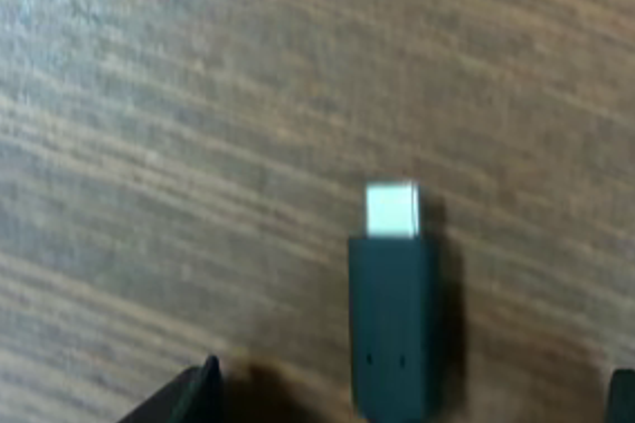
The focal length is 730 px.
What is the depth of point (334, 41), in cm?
10.2
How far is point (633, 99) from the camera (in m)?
0.102
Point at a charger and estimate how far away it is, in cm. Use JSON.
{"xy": [392, 307], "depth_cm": 9.4}
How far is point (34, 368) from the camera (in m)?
0.099
